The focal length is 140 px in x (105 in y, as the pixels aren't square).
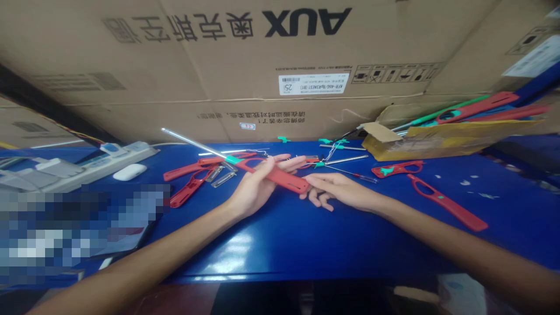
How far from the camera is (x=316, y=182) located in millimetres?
247

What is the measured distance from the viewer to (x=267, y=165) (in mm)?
229

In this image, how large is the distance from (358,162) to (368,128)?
114 mm

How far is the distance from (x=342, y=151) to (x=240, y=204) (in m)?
0.329

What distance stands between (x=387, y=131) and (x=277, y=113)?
0.275 m

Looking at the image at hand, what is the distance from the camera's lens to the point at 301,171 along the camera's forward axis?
35.3cm

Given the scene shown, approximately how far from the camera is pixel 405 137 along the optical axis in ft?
1.017

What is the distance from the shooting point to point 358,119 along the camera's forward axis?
394mm

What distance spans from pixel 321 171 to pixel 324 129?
0.173 m

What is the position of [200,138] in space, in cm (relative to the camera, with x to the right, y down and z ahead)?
(-26.9, -7.8, 44.7)

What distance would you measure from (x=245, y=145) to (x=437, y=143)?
1.627 feet

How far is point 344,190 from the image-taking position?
0.234m

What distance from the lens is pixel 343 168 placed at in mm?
355

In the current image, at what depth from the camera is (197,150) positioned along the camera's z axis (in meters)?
0.465

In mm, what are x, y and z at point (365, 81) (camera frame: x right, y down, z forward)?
(170, -213, 297)

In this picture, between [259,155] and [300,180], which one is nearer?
[300,180]

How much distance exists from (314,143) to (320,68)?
0.825ft

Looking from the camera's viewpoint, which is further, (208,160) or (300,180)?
(208,160)

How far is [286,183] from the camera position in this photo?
245 millimetres

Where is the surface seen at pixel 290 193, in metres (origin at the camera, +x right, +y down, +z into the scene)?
(0.012, 0.091, 0.267)
